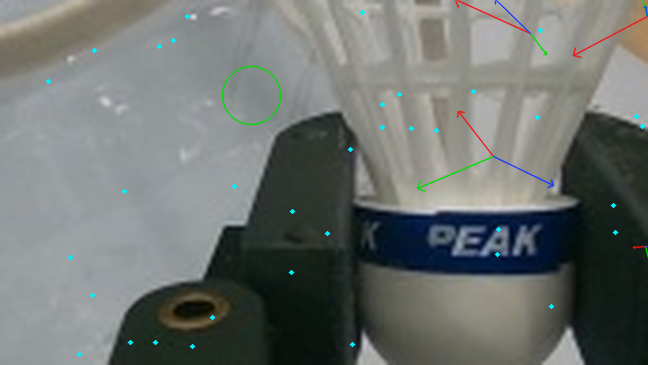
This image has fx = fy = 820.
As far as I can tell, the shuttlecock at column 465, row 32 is 86 millimetres from the camera.
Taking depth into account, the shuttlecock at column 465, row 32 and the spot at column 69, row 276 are 318 millimetres apart.
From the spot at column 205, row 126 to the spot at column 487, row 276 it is 341 millimetres.
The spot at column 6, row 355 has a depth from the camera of 352 millimetres.
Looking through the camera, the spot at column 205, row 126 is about 418 millimetres away.
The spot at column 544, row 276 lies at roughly 90 millimetres from the camera.
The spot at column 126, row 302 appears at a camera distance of 357 millimetres.
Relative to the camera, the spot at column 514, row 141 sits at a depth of 89 millimetres.
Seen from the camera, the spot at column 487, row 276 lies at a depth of 88 millimetres.
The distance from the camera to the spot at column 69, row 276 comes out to 372 millimetres.
